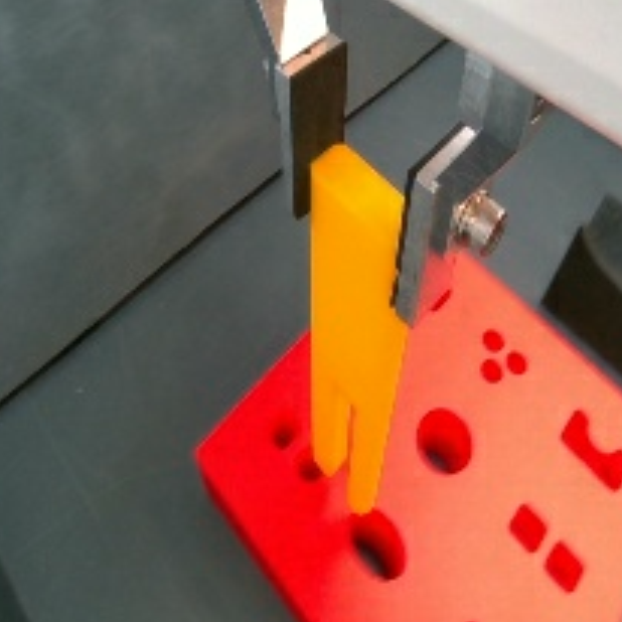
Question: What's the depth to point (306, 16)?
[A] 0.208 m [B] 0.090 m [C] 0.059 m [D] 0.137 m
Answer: D

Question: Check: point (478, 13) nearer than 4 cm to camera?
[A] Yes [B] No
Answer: B

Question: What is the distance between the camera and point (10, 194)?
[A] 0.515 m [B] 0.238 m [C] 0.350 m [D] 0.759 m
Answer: C

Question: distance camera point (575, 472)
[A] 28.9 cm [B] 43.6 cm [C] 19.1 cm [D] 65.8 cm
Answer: A

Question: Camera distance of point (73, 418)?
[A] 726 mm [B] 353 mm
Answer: B

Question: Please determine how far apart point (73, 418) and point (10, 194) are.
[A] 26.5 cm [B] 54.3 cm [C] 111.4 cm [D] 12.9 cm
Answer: D

